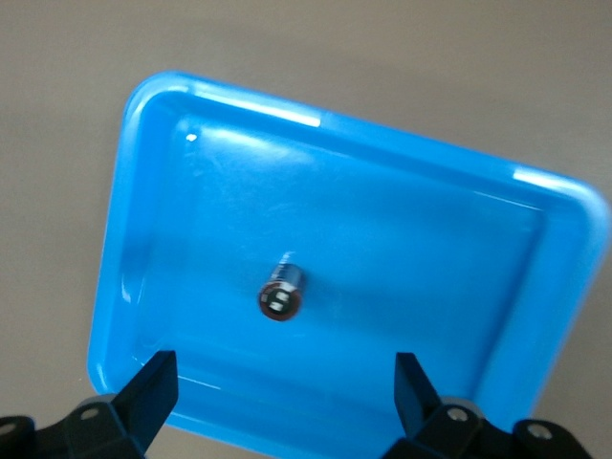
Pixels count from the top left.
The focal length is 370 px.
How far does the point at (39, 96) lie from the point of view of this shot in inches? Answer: About 11.1 inches.
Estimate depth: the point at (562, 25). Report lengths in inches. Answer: 9.7 inches, roughly.
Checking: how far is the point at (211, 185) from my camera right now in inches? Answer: Looks like 11.1 inches.
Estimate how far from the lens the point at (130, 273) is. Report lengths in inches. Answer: The point at (130, 273) sits about 11.3 inches away.
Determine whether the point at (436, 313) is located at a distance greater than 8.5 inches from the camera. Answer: yes
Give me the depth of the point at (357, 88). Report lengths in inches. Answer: The point at (357, 88) sits about 10.4 inches away.
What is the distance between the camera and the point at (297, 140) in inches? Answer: I'd say 10.6 inches.
